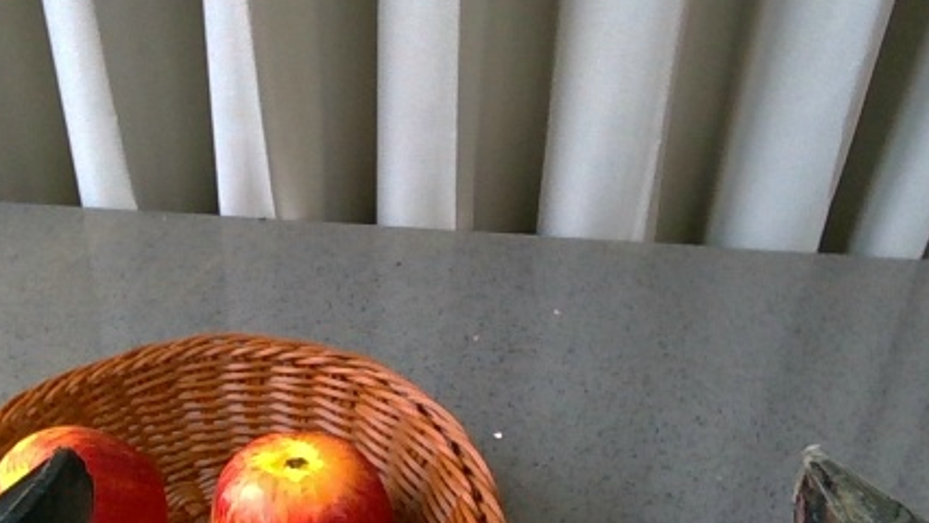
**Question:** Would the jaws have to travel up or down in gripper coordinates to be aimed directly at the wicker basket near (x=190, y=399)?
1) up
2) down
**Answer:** 2

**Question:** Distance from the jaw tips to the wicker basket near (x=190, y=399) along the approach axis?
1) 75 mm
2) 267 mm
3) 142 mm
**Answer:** 2

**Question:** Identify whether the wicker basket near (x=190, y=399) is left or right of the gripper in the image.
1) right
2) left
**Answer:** 2

